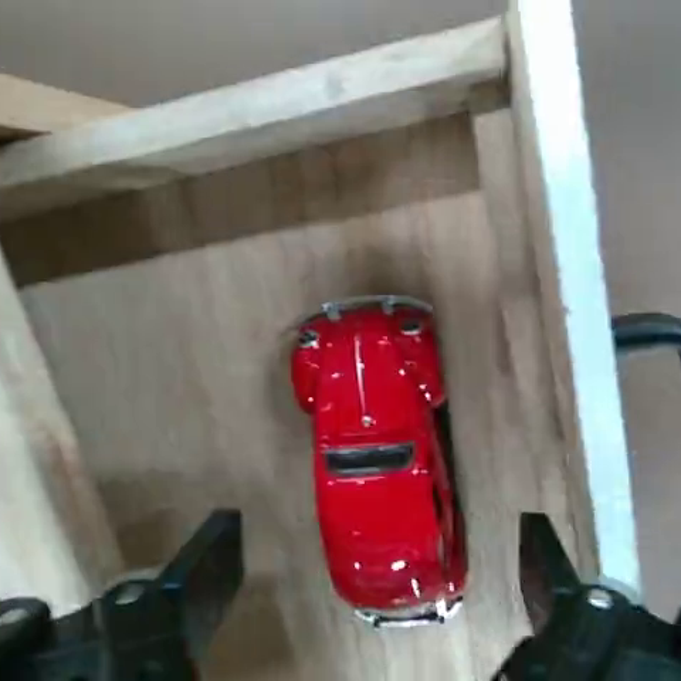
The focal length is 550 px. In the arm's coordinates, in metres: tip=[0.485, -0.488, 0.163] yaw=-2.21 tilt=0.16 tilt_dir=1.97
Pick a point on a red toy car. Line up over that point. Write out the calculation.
Red toy car: pixel (375, 461)
Where the gripper would land: (383, 526)
Gap right in the image ≈ -0.002 m
Gap up in the image ≈ 0.020 m
Image right, in the arm's axes = (cos(yaw), sin(yaw)) = (cos(-2.21), sin(-2.21)) = (-0.597, -0.803)
Image up, in the arm's axes = (-sin(yaw), cos(yaw)) = (0.803, -0.597)
Move = gap right × image right + gap up × image up = -0.002 × (-0.597, -0.803) + 0.020 × (0.803, -0.597) = (0.017, -0.010) m
New position = tip + move = (0.485, -0.488) + (0.017, -0.010) = (0.502, -0.498) m
Distance to move = √(0.017² + (-0.010)²) = 0.01972 m
Lined up to begin with (within 0.02 m)? 0.01972 < 0.02, so yes
